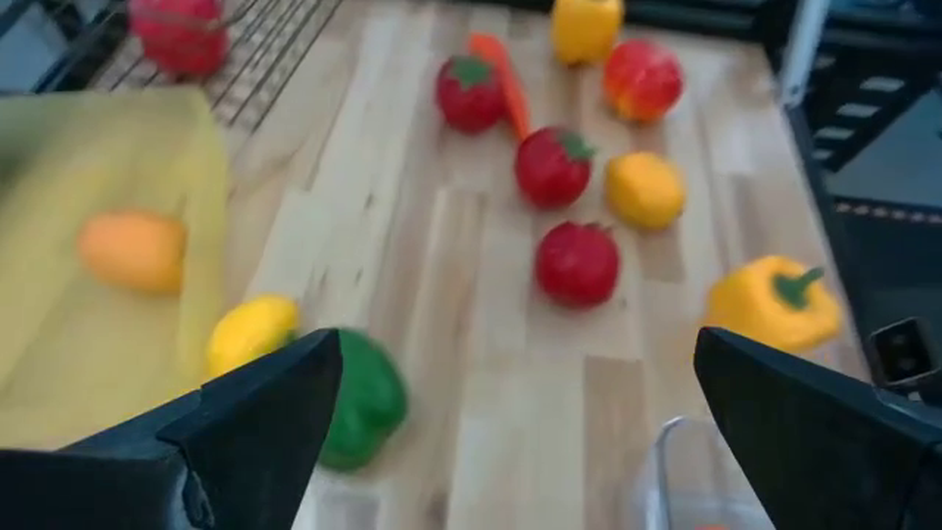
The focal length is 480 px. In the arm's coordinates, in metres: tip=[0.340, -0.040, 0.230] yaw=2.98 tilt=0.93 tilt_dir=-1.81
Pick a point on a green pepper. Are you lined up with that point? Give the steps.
Green pepper: pixel (371, 407)
Spot straight below the gripper: (453, 500)
Gap right in the image ≈ -0.053 m
Gap up in the image ≈ 0.040 m
Image right, in the arm's axes = (cos(yaw), sin(yaw)) = (cos(2.98), sin(2.98)) = (-0.987, 0.161)
Image up, in the arm's axes = (-sin(yaw), cos(yaw)) = (-0.161, -0.987)
Move = gap right * image right + gap up * image up = -0.053 * (-0.987, 0.161) + 0.040 * (-0.161, -0.987) = (0.046, -0.048) m
New position = tip + move = (0.340, -0.040) + (0.046, -0.048) = (0.386, -0.088) m
Distance to move = sqrt(0.046^2 + (-0.048)^2) = 0.066 m
Lined up (within 0.02 m)? 0.066 >= 0.02, so no
